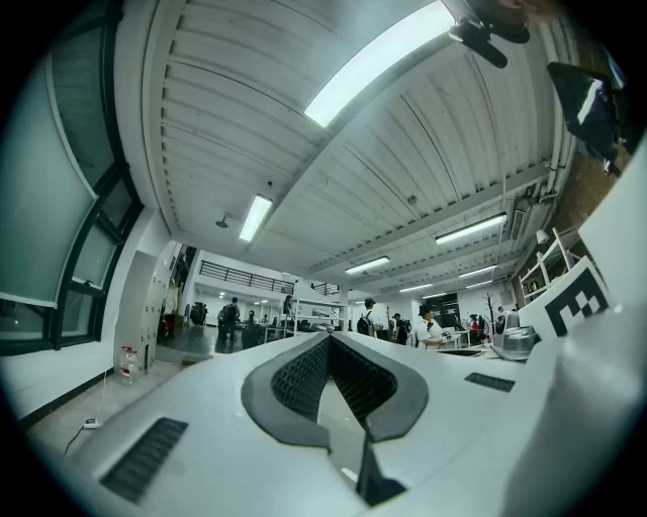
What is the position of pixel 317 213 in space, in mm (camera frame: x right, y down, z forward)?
(-128, -689, 2275)

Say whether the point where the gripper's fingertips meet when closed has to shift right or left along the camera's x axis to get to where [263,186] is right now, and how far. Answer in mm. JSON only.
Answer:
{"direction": "left", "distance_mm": 812}

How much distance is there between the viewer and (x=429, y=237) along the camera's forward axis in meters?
2.667

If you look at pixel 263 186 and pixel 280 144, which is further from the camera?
pixel 263 186

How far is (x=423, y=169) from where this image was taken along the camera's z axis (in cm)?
142.4

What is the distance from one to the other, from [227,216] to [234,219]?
0.116 m

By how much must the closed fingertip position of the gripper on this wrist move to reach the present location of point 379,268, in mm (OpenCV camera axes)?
(1518, 217, 4145)

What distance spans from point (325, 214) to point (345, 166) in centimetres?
87.2

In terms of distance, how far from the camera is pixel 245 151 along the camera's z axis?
1320 mm

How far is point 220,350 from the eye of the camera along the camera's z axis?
9.817 ft

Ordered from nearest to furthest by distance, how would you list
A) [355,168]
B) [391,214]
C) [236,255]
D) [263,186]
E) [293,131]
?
1. [293,131]
2. [355,168]
3. [263,186]
4. [391,214]
5. [236,255]

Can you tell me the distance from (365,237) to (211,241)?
132.80 inches

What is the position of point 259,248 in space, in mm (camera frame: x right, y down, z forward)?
(-1589, -233, 3458)

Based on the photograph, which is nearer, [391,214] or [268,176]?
[268,176]

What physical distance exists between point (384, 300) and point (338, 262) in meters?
3.642

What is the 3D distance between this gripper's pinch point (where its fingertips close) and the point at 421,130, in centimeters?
179.4

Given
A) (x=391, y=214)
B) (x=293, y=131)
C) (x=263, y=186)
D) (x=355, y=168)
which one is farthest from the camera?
(x=391, y=214)

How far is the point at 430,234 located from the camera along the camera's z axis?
257.7cm

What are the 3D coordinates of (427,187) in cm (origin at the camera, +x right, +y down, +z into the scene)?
(128.1, -91.2, 164.3)

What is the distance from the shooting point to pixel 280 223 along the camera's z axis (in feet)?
8.347

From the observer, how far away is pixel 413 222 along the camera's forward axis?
2304 millimetres

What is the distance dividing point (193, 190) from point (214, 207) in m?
0.435

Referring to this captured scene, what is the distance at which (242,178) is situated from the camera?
1.641 meters

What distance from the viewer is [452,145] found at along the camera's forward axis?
1087 millimetres

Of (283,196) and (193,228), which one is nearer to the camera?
(283,196)

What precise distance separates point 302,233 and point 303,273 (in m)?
1.866

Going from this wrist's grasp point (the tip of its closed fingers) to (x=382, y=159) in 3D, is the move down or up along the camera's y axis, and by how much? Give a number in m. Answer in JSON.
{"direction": "up", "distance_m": 1.108}
